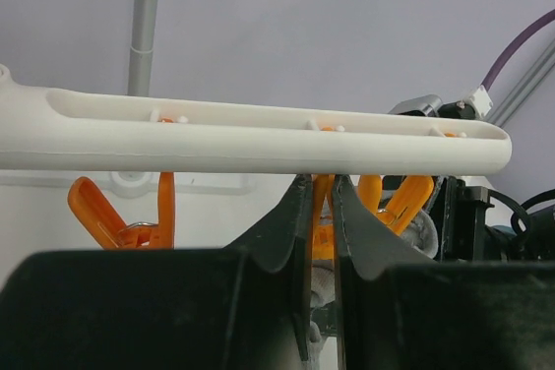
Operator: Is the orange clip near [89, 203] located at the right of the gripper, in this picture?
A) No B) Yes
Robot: A
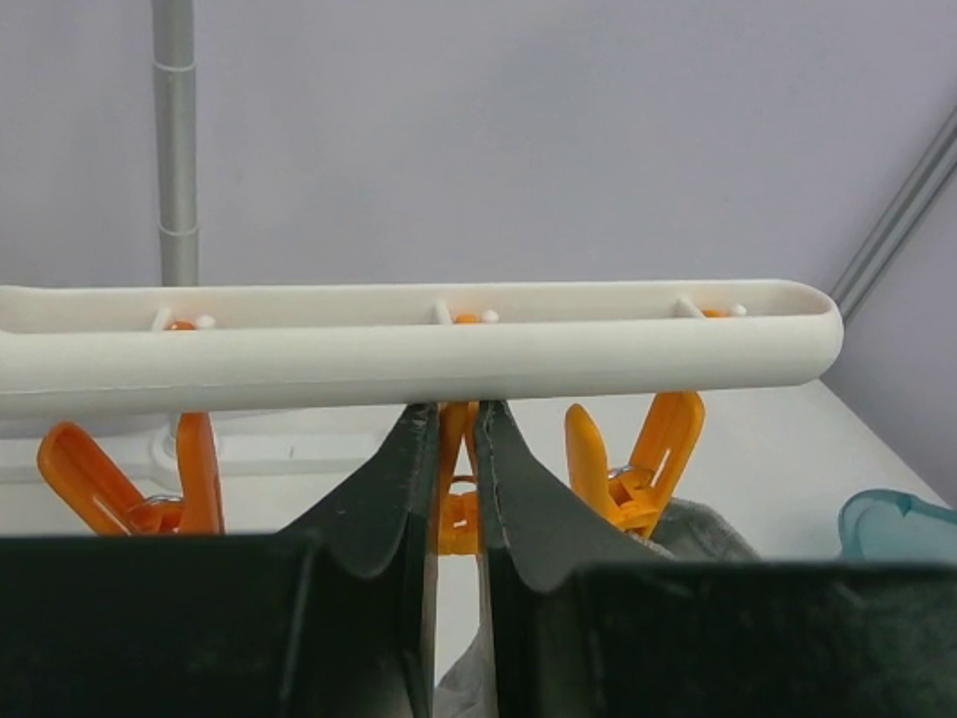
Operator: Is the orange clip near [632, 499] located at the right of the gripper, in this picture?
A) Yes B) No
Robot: A
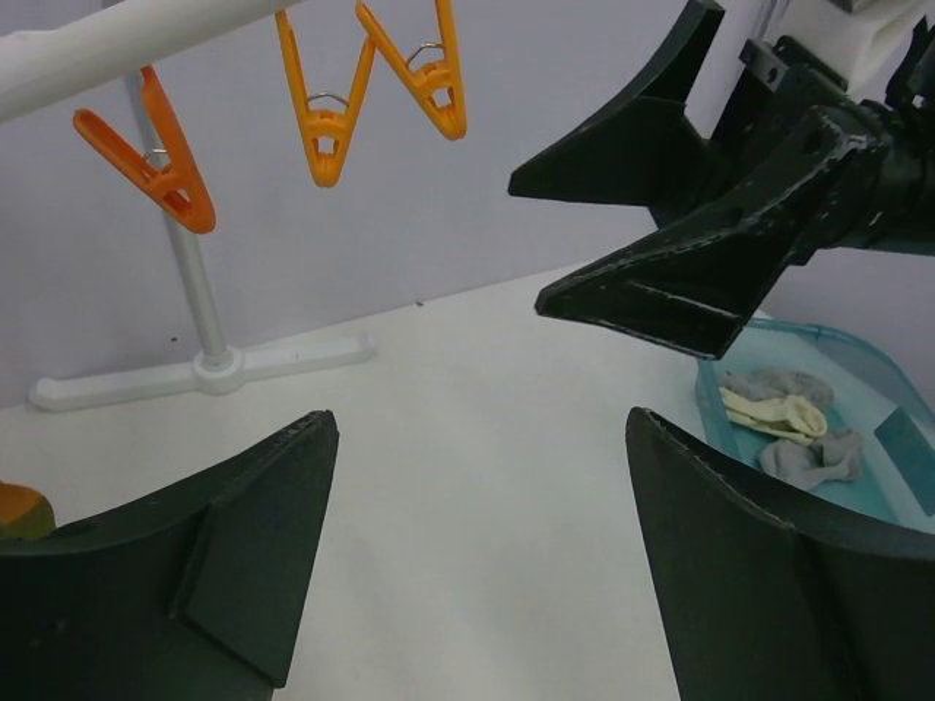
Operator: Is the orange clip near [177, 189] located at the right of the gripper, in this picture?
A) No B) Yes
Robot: A
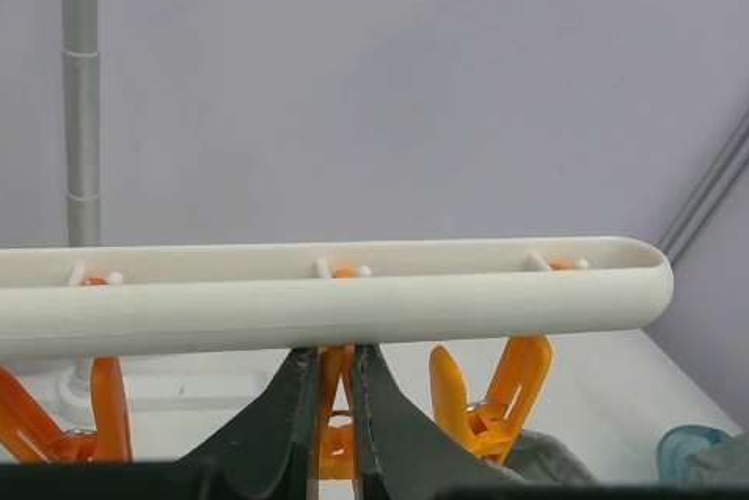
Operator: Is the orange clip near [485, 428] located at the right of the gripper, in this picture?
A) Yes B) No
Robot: A
